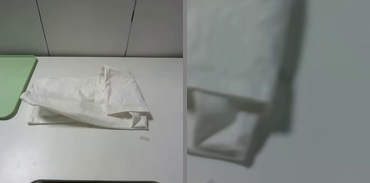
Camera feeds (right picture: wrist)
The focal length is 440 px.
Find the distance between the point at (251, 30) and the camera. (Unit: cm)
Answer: 45.8 cm.
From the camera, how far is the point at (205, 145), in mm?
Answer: 375 mm.
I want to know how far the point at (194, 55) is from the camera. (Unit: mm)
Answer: 440 mm.
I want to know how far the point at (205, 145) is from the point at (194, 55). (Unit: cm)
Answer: 10.6 cm.
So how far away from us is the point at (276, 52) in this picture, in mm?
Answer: 437 mm.
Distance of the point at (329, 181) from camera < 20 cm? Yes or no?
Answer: No.
